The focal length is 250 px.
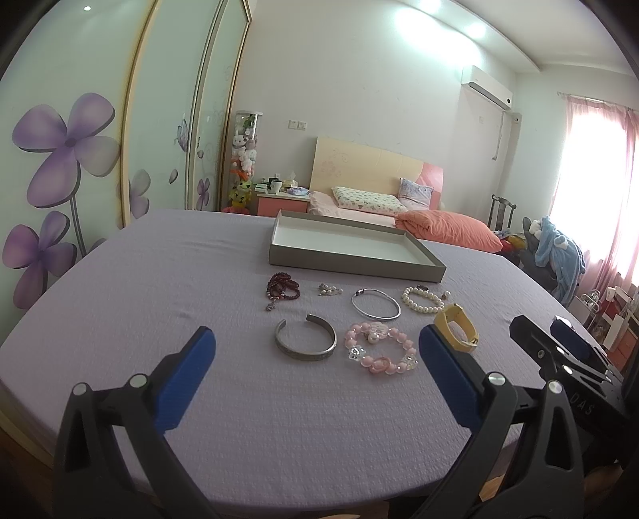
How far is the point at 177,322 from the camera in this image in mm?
236

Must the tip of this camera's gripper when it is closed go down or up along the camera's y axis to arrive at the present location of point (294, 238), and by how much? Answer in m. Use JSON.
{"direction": "up", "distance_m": 0.080}

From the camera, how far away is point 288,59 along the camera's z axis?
1.781 m

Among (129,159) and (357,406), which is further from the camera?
(129,159)

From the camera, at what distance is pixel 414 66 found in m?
1.903

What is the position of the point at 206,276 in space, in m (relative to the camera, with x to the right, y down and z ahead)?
(-0.162, 0.022, 0.329)

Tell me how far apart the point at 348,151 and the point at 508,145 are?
96.67 inches

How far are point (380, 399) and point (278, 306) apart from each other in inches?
6.51

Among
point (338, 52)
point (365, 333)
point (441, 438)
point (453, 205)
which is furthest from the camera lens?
point (453, 205)

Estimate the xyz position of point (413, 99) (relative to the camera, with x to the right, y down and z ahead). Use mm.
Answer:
(1036, -1753, 2093)

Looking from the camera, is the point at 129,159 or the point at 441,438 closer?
the point at 441,438

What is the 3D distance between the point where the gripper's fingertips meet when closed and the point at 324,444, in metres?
0.110

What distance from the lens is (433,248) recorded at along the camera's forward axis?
0.639 metres

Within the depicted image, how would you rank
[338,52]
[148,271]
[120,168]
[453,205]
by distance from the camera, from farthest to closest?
[453,205] > [338,52] > [120,168] > [148,271]

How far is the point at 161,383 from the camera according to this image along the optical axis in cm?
6.1

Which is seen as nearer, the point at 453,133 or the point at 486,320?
the point at 486,320

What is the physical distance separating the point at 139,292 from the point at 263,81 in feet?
7.881

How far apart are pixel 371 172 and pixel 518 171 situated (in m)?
2.142

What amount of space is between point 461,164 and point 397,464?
3202mm

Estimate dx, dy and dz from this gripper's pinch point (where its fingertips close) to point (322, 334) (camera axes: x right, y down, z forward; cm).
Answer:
(0.5, 4.9, 13.8)

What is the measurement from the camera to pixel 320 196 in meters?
2.221

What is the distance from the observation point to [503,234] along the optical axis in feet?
7.186

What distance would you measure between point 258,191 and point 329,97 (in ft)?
3.890

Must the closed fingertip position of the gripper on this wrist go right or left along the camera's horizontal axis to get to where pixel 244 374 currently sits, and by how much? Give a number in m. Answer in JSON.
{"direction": "left", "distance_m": 0.067}

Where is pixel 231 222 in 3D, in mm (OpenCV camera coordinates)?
(-199, -88, 533)

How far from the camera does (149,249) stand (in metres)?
0.359

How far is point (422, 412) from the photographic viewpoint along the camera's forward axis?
185 mm
